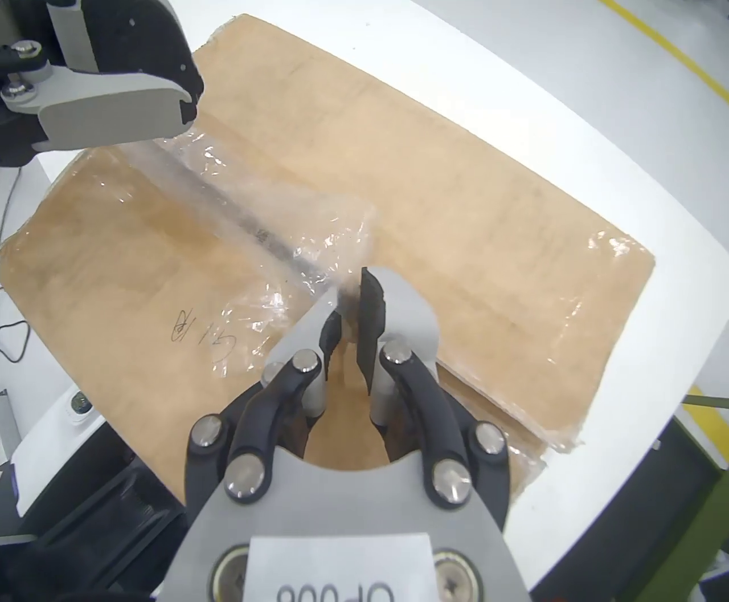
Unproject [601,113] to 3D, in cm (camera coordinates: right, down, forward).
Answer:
(40.4, -28.7, 39.2)

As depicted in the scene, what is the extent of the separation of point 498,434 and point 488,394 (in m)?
0.051

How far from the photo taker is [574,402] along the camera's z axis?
0.113m

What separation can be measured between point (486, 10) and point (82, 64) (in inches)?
26.56

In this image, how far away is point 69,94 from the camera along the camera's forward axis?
0.253 feet

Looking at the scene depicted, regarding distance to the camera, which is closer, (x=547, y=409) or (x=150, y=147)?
(x=547, y=409)

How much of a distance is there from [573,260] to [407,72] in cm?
37.3

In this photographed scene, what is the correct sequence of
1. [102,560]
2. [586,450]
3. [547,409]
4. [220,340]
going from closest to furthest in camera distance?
[547,409] → [220,340] → [586,450] → [102,560]

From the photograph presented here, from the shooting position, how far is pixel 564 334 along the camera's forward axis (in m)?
0.122

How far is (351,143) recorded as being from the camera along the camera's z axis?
0.503 ft

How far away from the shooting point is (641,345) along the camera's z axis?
0.274m

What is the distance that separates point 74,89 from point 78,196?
10.9cm

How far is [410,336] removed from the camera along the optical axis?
85 mm

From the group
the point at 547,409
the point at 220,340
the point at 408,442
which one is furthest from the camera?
the point at 220,340

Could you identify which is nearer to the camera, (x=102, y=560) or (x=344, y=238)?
(x=344, y=238)

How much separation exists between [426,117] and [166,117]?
13.2 cm

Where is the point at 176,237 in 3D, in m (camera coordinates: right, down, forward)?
(-0.094, -0.030, 0.148)

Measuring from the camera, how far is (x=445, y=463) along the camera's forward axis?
57 mm

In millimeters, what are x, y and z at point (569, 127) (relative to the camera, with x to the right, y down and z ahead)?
(289, -217, 331)

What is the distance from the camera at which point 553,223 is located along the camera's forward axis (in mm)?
136

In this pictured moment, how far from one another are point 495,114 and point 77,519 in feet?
3.453

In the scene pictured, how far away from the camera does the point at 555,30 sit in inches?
17.42

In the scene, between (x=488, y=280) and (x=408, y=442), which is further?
(x=488, y=280)
